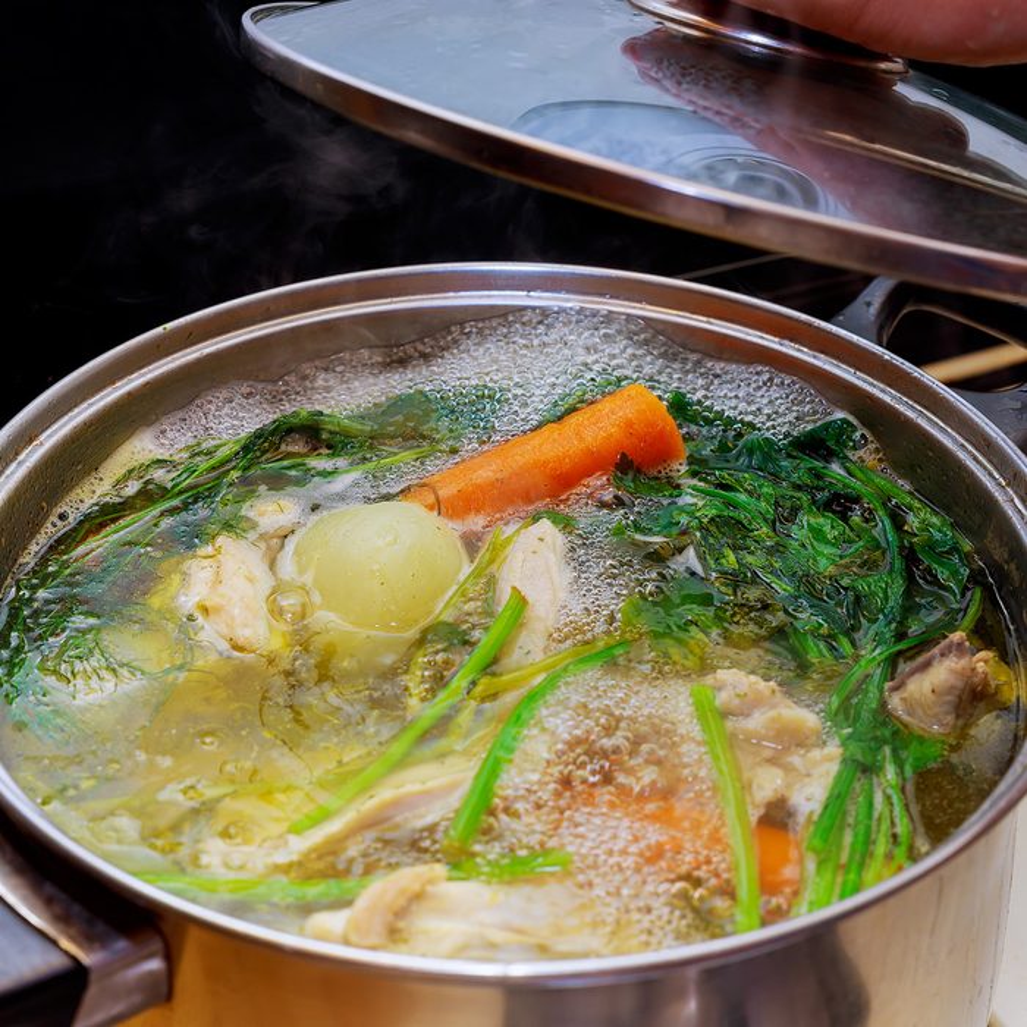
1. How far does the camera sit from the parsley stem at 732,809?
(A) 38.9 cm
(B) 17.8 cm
(A)
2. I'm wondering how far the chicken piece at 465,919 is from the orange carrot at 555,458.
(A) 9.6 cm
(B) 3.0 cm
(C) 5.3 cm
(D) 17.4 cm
(D)
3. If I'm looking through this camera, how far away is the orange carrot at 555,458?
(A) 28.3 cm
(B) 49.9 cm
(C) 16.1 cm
(B)
